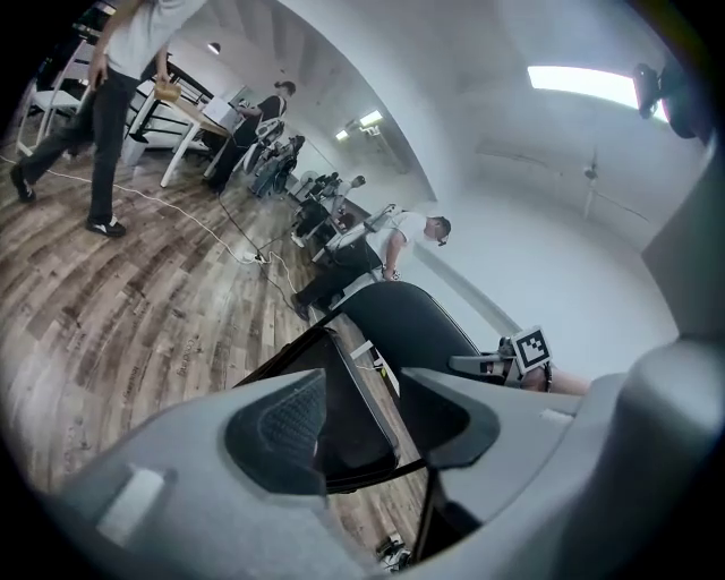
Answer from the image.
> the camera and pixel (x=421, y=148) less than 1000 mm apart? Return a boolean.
false
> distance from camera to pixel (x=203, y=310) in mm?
833
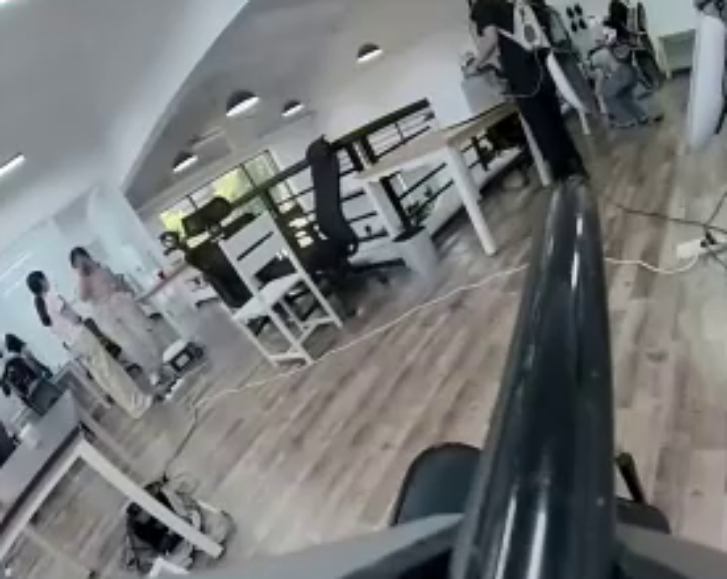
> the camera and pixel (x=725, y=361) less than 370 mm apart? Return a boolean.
false
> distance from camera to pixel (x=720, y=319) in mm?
993
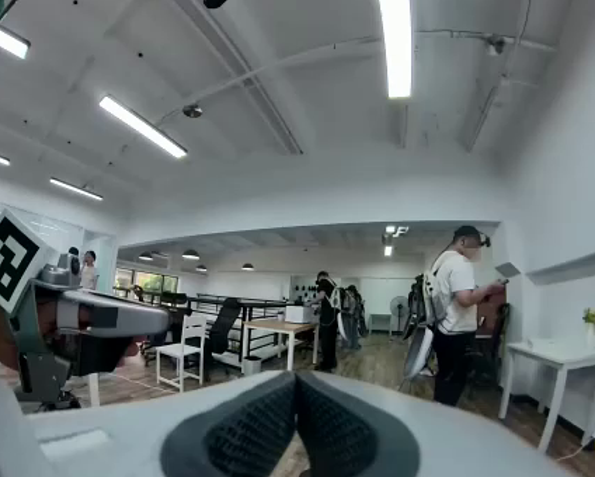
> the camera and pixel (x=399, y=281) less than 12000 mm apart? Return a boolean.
true
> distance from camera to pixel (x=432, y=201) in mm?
2542
